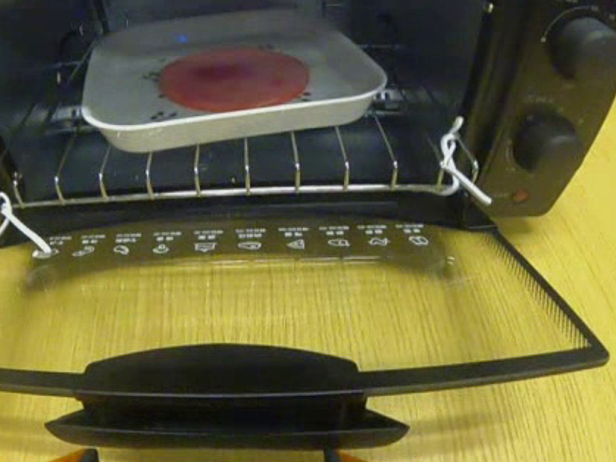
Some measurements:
**How far into the scene is the black toaster oven at (549, 93), counting from the camera? Tell me briefly.**
Maybe 21.0 centimetres.

**What's the camera's distance to the white tray at (233, 87)? Tell me briefly.**
Somewhere near 24.7 centimetres.

**what depth is pixel (80, 211) at
Answer in a sentence.**
It's 23.3 centimetres away.

**Camera-to-pixel (518, 56) range? Answer in a sentence.**
It's roughly 19.8 centimetres from the lens.

**The black toaster oven at (549, 93) is how far from the white tray at (233, 87)? Tell me briefly.**
Somewhere around 16.4 centimetres.

**Is pixel (538, 64) set back farther from the camera than pixel (322, 180)? (yes/no)**
No.

**Check: pixel (432, 175) nearer than 60 centimetres to camera? (yes/no)**
Yes.

**Report the point-to-point distance between pixel (538, 64) and pixel (513, 425). Tell me briefly.**
Straight line: 19.1 centimetres.

